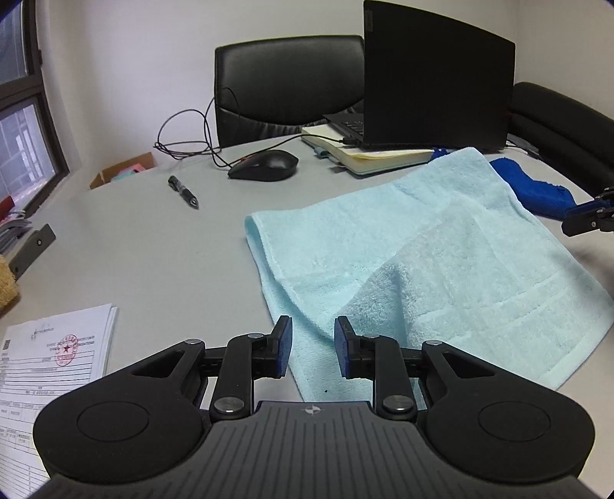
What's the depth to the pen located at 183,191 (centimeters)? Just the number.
38.0
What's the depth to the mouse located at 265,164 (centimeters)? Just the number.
38.6
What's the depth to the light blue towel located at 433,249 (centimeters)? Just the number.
19.5
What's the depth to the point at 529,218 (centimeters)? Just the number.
26.0
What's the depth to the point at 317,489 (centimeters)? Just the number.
3.7
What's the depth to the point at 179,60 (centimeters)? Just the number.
116.2
